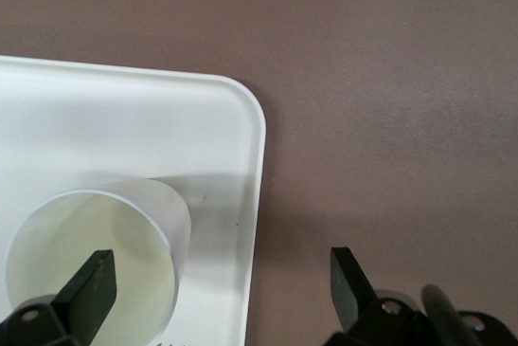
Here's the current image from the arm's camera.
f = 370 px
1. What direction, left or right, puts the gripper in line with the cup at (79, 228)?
left
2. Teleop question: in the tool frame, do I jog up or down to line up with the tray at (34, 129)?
up
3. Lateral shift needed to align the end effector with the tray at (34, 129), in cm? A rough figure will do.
left: 13
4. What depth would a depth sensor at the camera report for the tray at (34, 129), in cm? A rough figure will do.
24
